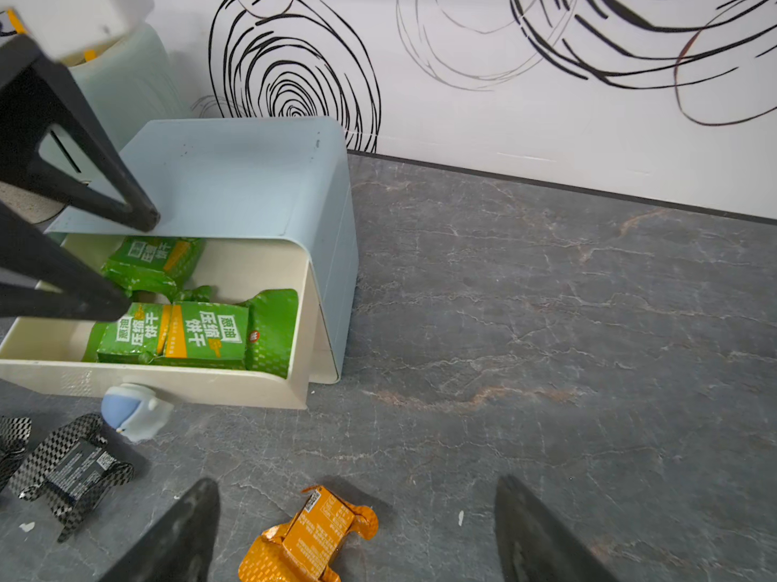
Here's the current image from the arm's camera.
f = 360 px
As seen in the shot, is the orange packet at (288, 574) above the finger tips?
no

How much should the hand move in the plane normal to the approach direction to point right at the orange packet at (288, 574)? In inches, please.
left by 1.8 inches, then down by 6.5 inches

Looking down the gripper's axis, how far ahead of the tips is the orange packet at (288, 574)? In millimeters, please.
around 63 millimeters

